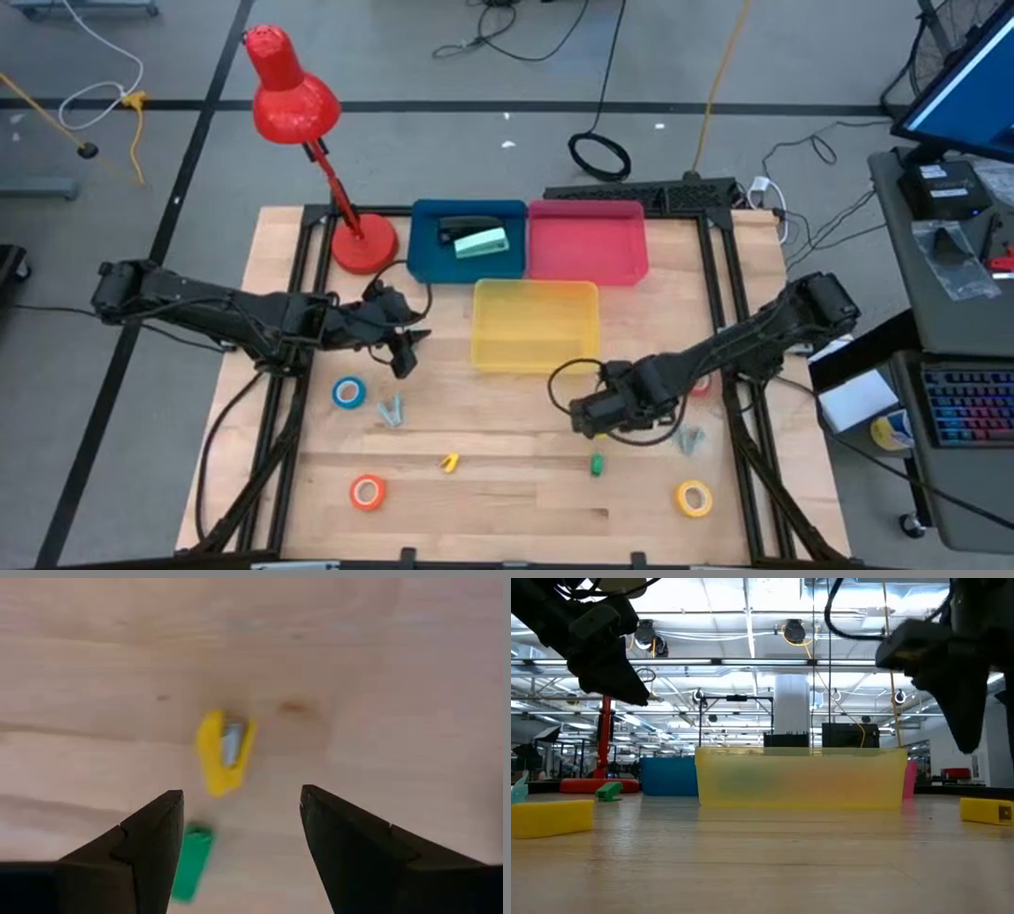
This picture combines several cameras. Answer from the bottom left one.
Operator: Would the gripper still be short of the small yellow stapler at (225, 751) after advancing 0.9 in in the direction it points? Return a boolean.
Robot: true
